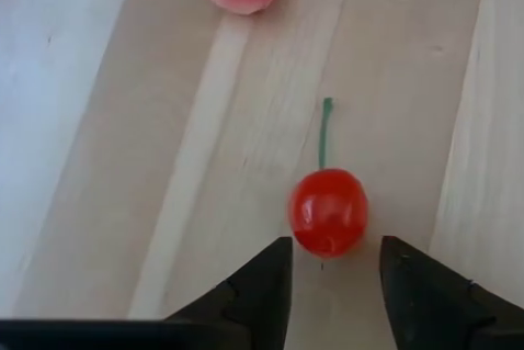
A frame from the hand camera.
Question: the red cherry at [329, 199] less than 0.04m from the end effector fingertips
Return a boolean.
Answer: true

